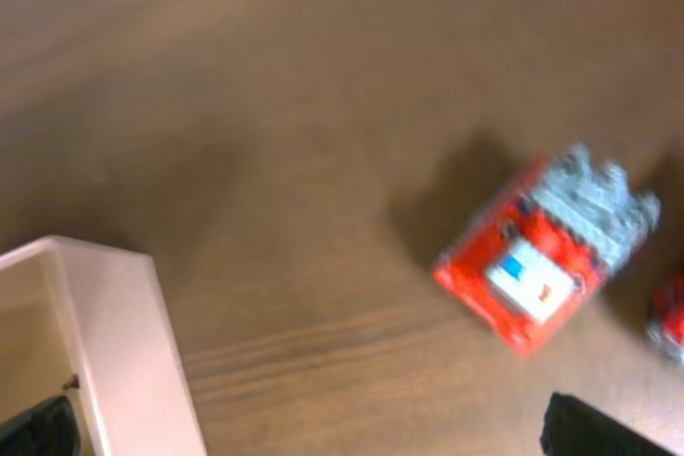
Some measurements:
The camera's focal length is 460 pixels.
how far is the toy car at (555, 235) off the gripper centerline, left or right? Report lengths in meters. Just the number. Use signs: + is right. 0.124
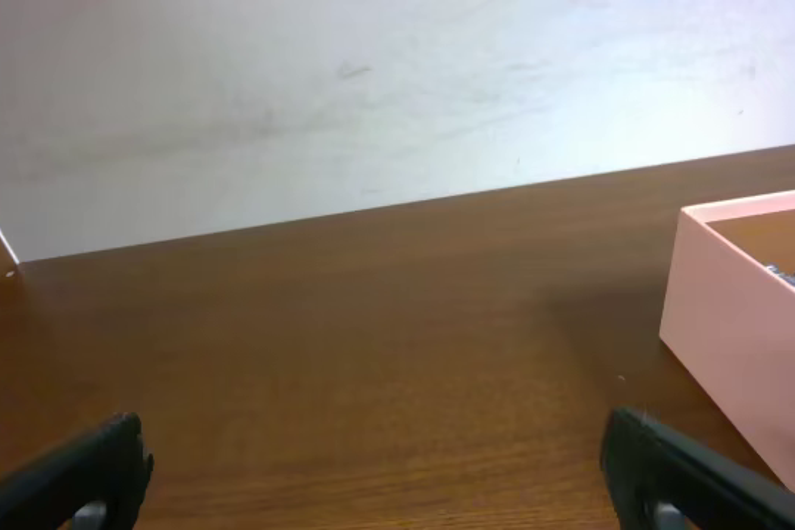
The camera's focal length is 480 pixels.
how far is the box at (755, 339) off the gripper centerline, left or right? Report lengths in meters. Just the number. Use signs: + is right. 0.187
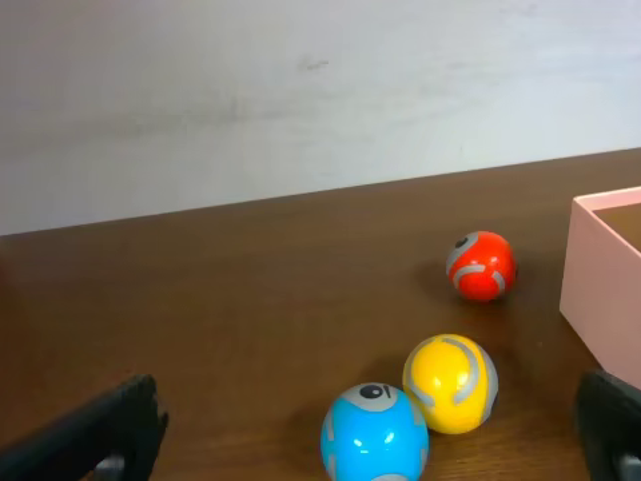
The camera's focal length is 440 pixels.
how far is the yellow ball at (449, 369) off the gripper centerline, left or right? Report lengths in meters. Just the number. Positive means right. 0.044
